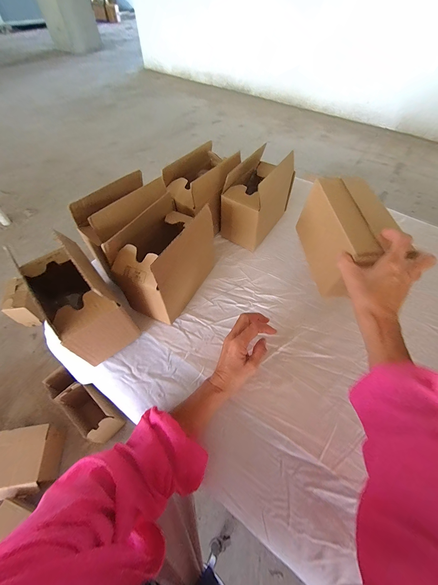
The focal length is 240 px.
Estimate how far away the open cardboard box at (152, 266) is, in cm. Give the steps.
Edges: (115, 284), (209, 207)
Physical size ≈ 22.3 cm
Size in the image = √((209 − 115)² + (284 − 207)²) = 122 px
Depth = focal length × physical size / size in the image = 240 × 22.3 / 122 = 43.9 cm
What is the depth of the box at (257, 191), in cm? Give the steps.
Edges: (264, 144), (235, 244)
Physical size ≈ 24.1 cm
Size in the image = √((264 − 235)² + (244 − 144)²) = 104 px
Depth = focal length × physical size / size in the image = 240 × 24.1 / 104 = 55.6 cm
